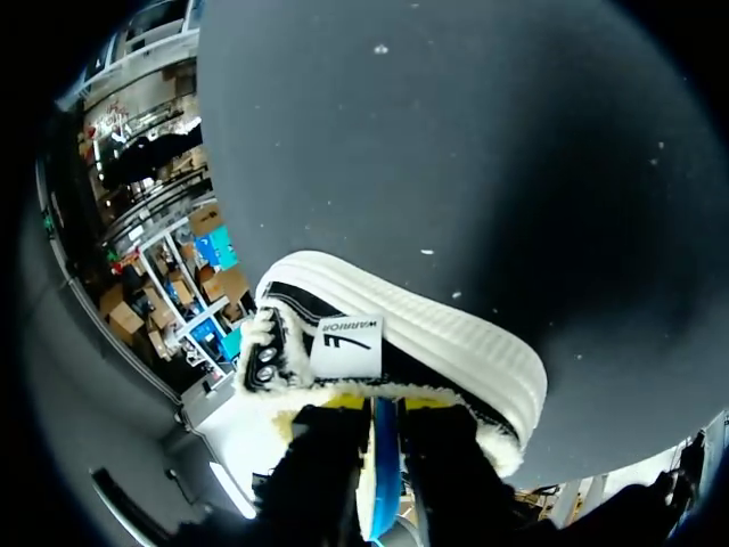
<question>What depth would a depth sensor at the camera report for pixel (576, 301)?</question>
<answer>6.8 centimetres</answer>
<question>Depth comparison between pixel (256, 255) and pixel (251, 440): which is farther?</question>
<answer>Pixel (251, 440)</answer>
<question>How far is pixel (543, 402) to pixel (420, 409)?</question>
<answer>8.7 centimetres</answer>
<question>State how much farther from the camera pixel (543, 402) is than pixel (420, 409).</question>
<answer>2.7 centimetres</answer>
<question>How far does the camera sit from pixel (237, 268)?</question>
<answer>150.5 centimetres</answer>
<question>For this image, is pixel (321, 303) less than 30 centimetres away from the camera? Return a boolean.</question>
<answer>True</answer>
